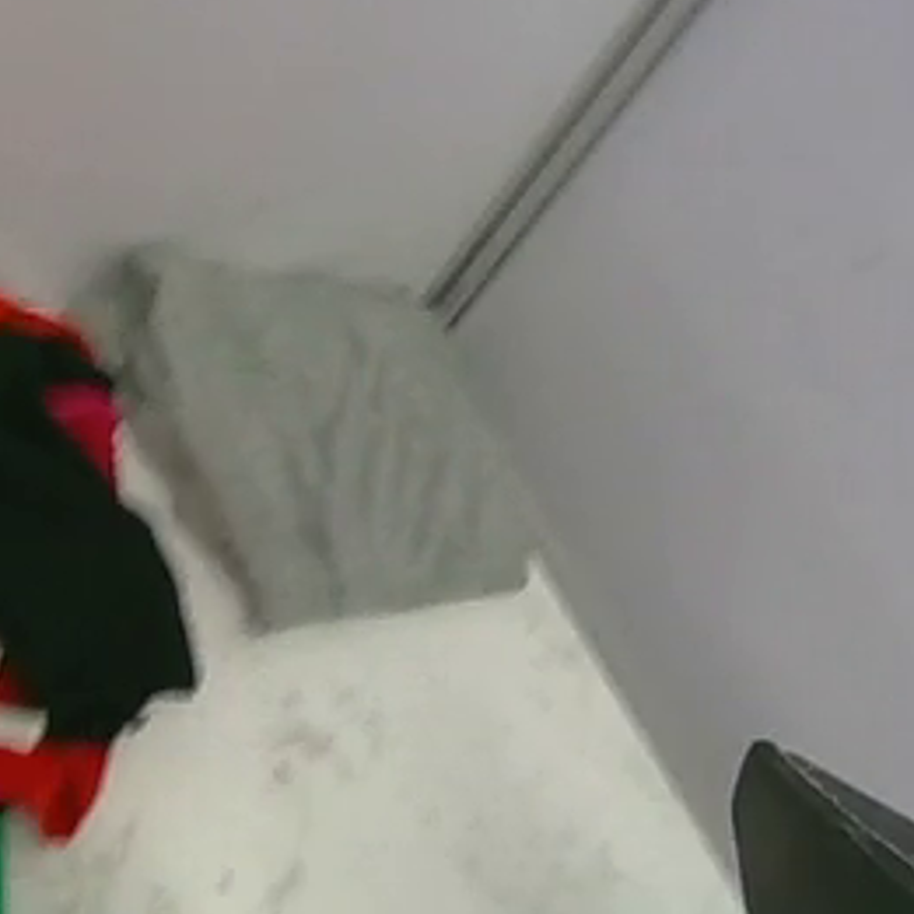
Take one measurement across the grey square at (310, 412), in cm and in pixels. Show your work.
True size ≈ 25.3 cm
Opposite edges: (242, 270), (406, 611)
Size in pixels = √((406 - 242)² + (611 - 270)²) = 378 px
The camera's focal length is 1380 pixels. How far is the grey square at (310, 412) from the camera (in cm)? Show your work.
Distance from the camera = focal length · true size / size in pixels = 1380 · 25.3 / 378 = 92.4 cm
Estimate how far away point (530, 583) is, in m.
0.946
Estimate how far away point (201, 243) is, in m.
0.890
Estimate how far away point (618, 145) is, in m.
0.941
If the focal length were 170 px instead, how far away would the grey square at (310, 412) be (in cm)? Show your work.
Distance from the camera = focal length · true size / size in pixels = 170 · 25.3 / 378 = 11.4 cm
